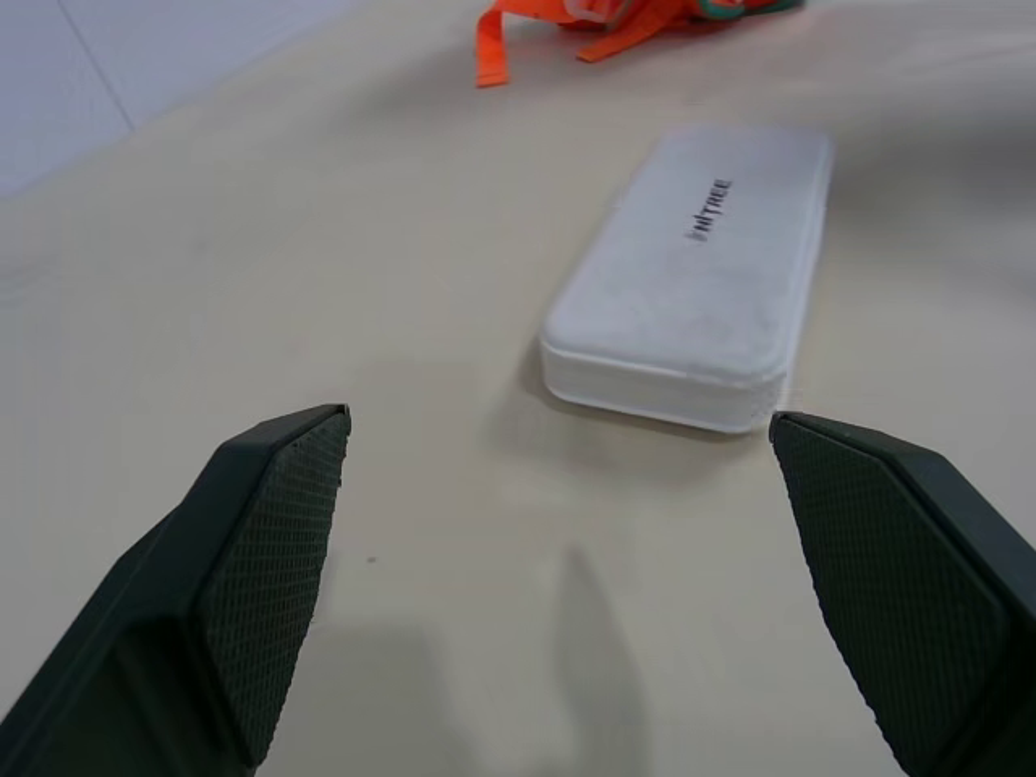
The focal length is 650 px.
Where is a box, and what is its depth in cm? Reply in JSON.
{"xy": [693, 282], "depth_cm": 20.7}
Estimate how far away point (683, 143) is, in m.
0.278
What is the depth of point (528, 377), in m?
0.227
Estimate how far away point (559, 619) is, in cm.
16.3
